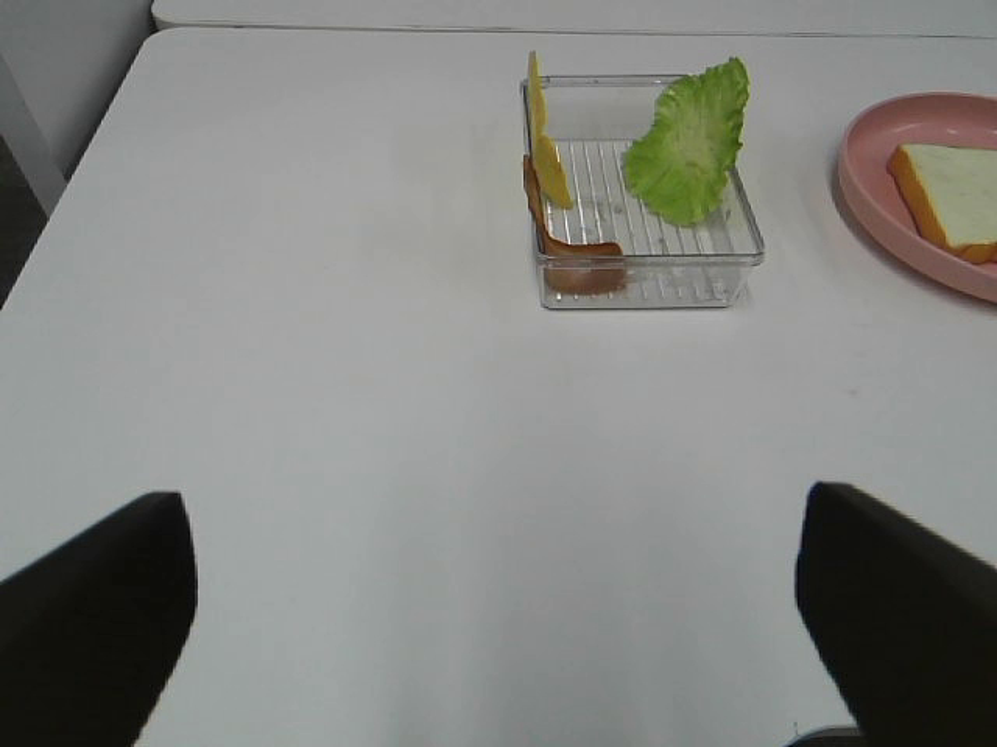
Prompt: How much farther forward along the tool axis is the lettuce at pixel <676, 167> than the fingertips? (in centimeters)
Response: 41.7

